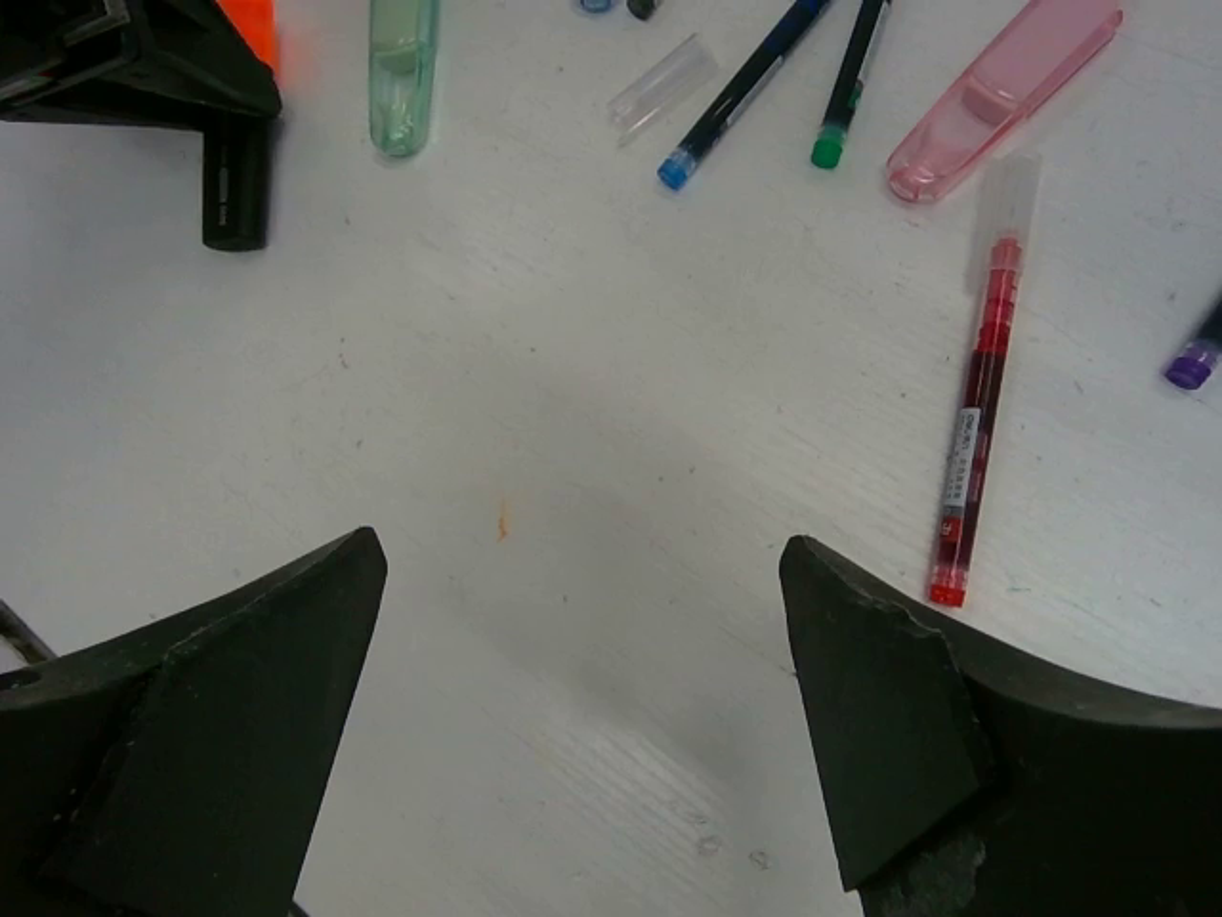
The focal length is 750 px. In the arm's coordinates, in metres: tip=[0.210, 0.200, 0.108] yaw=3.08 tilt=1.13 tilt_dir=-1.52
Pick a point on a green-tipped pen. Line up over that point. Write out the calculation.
Green-tipped pen: pixel (848, 86)
Spot straight below the gripper: (658, 586)
Offset right in the image ≈ 0.067 m
Offset up in the image ≈ 0.161 m
Image right, in the arm's axes = (cos(yaw), sin(yaw)) = (cos(3.08), sin(3.08)) = (-0.998, 0.062)
Image up, in the arm's axes = (-sin(yaw), cos(yaw)) = (-0.062, -0.998)
Move = offset right × image right + offset up × image up = 0.067 × (-0.998, 0.062) + 0.161 × (-0.062, -0.998) = (-0.077, -0.157) m
Target = tip + move = (0.210, 0.200) + (-0.077, -0.157) = (0.133, 0.043) m
Length of the move = √((-0.077)² + (-0.157)²) = 0.175 m
Lined up already (within 0.02 m)? 0.175 ≥ 0.02, so no
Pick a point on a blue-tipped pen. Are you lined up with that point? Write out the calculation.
Blue-tipped pen: pixel (747, 86)
Spot straight below the gripper: (658, 586)
Offset right in the image ≈ 0.035 m
Offset up in the image ≈ 0.167 m
Image right, in the arm's axes = (cos(yaw), sin(yaw)) = (cos(3.08), sin(3.08)) = (-0.998, 0.062)
Image up, in the arm's axes = (-sin(yaw), cos(yaw)) = (-0.062, -0.998)
Move = offset right × image right + offset up × image up = 0.035 × (-0.998, 0.062) + 0.167 × (-0.062, -0.998) = (-0.045, -0.164) m
Target = tip + move = (0.210, 0.200) + (-0.045, -0.164) = (0.165, 0.036) m
Length of the move = √((-0.045)² + (-0.164)²) = 0.170 m
Lined up (within 0.02 m)? 0.170 ≥ 0.02, so no
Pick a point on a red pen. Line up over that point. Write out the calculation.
Red pen: pixel (970, 430)
Spot straight below the gripper: (658, 586)
Offset right in the image ≈ 0.095 m
Offset up in the image ≈ 0.043 m
Image right, in the arm's axes = (cos(yaw), sin(yaw)) = (cos(3.08), sin(3.08)) = (-0.998, 0.062)
Image up, in the arm's axes = (-sin(yaw), cos(yaw)) = (-0.062, -0.998)
Move = offset right × image right + offset up × image up = 0.095 × (-0.998, 0.062) + 0.043 × (-0.062, -0.998) = (-0.097, -0.037) m
Target = tip + move = (0.210, 0.200) + (-0.097, -0.037) = (0.113, 0.163) m
Length of the move = √((-0.097)² + (-0.037)²) = 0.104 m
Lined up already (within 0.02 m)? 0.104 ≥ 0.02, so no
